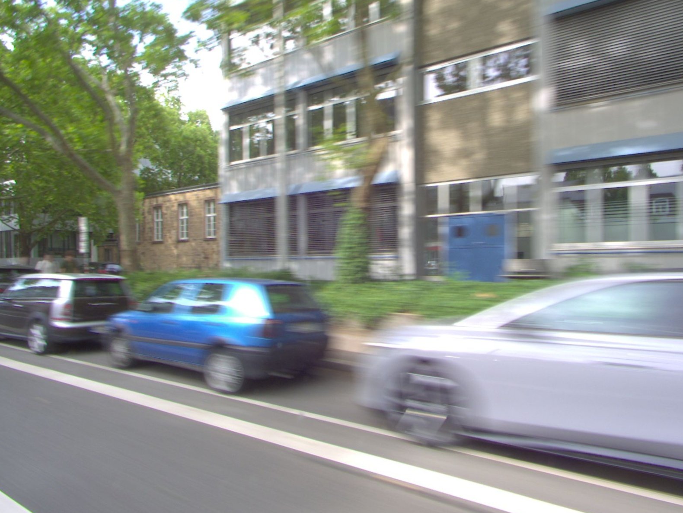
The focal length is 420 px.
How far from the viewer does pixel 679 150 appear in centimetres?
933

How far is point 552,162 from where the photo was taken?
10.9 m

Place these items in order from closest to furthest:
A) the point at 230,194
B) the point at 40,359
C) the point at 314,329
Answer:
the point at 314,329
the point at 40,359
the point at 230,194

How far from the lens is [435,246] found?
1544 centimetres

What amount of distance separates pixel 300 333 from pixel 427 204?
10.4 meters

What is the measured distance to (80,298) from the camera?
26.4 ft

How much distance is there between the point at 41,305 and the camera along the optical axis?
808 cm

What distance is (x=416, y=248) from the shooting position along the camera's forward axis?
1389 centimetres

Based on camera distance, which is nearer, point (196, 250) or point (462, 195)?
point (462, 195)

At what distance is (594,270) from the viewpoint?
1048 cm

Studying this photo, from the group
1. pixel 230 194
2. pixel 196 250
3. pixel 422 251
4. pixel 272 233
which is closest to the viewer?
pixel 422 251

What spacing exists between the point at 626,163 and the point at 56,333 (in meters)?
13.0

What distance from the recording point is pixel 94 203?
30275 millimetres

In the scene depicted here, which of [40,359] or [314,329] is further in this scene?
[40,359]

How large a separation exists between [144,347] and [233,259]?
1216 centimetres

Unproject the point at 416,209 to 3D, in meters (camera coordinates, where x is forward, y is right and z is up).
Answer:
(13.84, 2.48, 1.49)

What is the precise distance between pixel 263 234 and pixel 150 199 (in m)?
27.6

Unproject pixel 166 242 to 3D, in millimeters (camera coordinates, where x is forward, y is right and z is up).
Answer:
(39086, -15704, 1217)

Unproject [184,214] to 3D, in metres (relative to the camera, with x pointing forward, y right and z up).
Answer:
(38.50, -13.82, 3.55)

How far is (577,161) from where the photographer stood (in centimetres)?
1053

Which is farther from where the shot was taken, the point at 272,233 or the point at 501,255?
the point at 272,233

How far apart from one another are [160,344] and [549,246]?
9.82 metres

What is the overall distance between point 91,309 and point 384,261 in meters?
8.60
